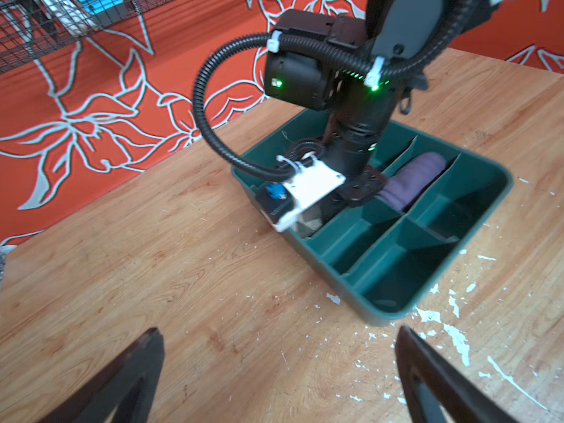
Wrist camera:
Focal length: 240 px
the surface at 311,152 depth (from camera)	10.4 inches
the surface at 546,234 observed depth	12.4 inches
the surface at 501,286 z distance from camera	11.6 inches
range to the surface at 373,112	8.5 inches
farther one between the surface at 386,94 and the surface at 187,58	The surface at 187,58
the surface at 151,317 camera distance	13.9 inches
the surface at 311,152 to the surface at 187,58 dist	16.7 inches
the surface at 546,234 ↔ the surface at 501,286 distance	3.9 inches
